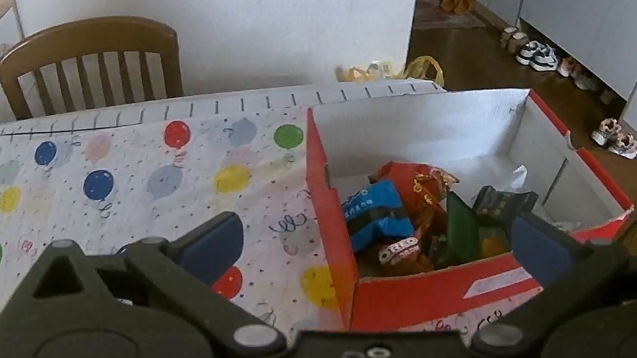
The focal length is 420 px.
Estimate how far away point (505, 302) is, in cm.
37.2
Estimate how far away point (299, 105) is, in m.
0.594
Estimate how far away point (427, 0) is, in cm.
299.5
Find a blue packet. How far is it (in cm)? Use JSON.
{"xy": [375, 213], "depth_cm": 36.8}
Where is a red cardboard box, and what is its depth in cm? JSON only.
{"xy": [479, 135], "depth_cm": 52.1}
